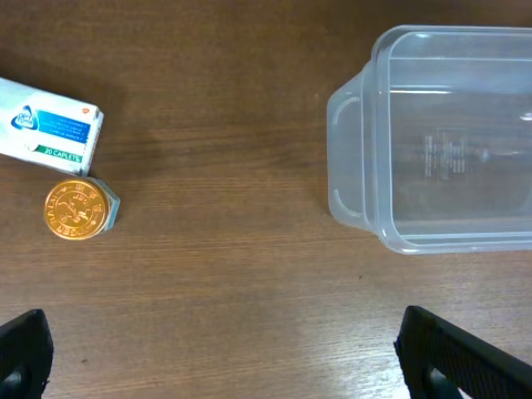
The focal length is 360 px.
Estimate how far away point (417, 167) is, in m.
0.314
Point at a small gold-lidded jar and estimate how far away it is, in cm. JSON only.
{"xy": [80, 201], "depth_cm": 22.6}
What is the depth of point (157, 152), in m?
0.286
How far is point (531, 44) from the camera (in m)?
0.222
